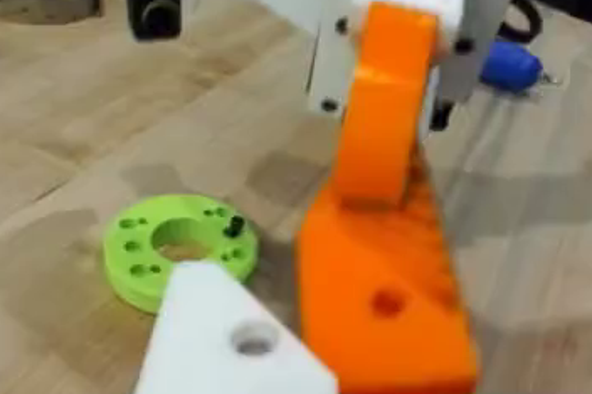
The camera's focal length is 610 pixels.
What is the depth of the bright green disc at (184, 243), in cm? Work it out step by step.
Physical span ≈ 8.3 cm
Opposite edges: (108, 271), (245, 222)
Span in pixels = √((245 - 108)² + (271 - 222)²) = 145 px
Depth = focal length · physical span / span in pixels = 610 · 8.3 / 145 = 34.9 cm
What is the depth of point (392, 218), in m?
0.150
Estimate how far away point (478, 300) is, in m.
0.397
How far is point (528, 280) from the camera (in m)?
0.423
